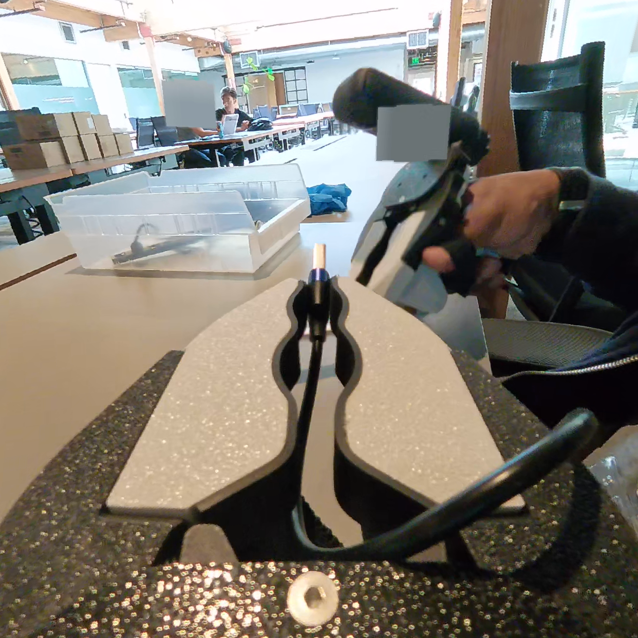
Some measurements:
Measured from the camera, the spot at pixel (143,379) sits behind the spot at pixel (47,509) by 24 millimetres.
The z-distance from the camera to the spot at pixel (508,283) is 1202 millimetres.
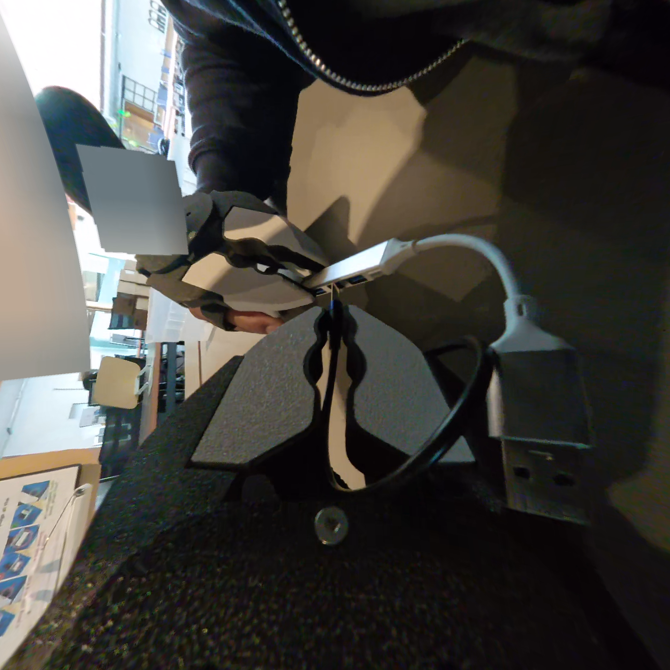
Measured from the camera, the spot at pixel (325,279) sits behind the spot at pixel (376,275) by 26 millimetres.
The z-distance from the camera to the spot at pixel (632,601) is 80 millimetres.
